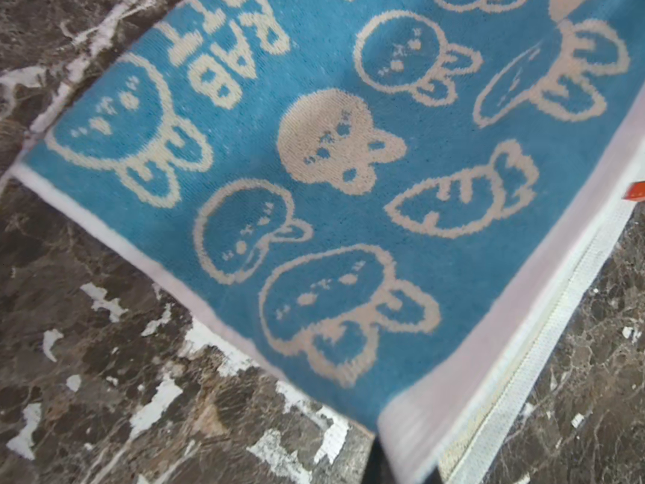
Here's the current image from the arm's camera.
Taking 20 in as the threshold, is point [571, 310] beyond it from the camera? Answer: No
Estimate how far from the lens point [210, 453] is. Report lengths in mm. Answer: Approx. 207 mm
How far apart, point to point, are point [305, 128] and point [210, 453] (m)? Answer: Approx. 0.151 m
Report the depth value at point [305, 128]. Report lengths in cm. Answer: Approx. 20.2 cm
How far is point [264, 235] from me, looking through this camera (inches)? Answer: Approx. 7.4 in
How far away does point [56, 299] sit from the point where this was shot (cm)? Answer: Approx. 20.1 cm
